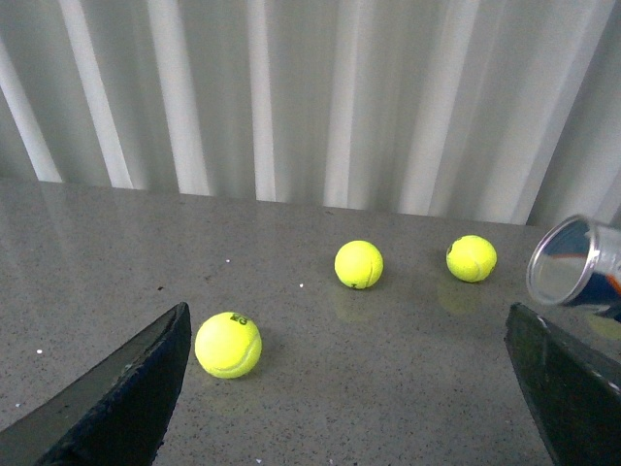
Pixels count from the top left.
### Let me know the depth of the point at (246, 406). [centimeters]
38.2

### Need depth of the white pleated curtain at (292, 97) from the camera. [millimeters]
663

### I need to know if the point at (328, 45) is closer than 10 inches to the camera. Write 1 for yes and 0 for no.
0

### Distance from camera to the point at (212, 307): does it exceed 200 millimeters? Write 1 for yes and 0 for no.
1

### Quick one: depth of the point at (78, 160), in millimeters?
796

